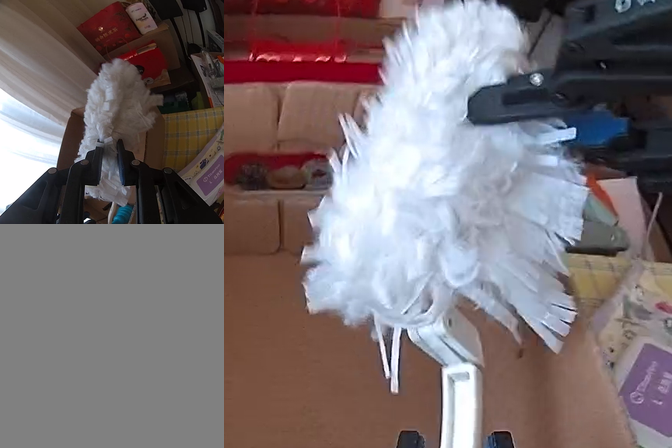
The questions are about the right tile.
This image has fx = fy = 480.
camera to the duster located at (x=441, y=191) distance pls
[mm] Approx. 176 mm
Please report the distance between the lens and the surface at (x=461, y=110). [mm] Approx. 182 mm
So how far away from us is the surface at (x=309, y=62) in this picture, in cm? Approx. 52.5 cm
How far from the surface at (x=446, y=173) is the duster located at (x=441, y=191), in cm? Approx. 0.7 cm
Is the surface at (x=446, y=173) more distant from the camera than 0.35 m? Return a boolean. False
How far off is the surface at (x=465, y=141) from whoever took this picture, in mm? Approx. 180 mm
